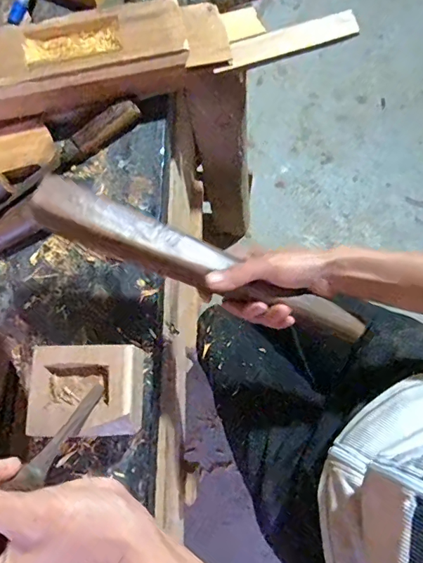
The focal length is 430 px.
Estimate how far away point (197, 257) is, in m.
0.39
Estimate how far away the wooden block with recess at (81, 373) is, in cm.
43.4
